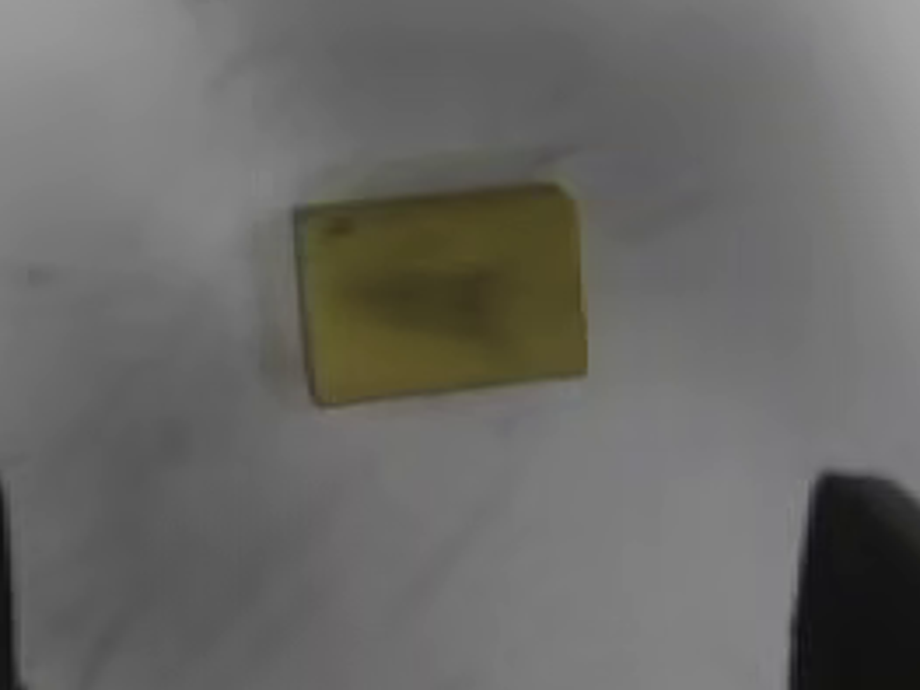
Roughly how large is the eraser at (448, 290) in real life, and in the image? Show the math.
Real span ≈ 3.3 cm
Edge pixels: (297, 307), (582, 276)
Span in the image = √((582 − 297)² + (307 − 276)²) = 287 px
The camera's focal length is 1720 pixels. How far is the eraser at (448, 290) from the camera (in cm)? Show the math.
Distance = focal length × real span / span in the image = 1720 × 3.3 / 287 = 19.8 cm
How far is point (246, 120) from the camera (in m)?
0.199
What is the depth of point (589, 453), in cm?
21.0
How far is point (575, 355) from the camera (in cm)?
19.6
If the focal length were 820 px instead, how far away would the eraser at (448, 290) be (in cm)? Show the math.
Distance = focal length × real span / span in the image = 820 × 3.3 / 287 = 9.4 cm
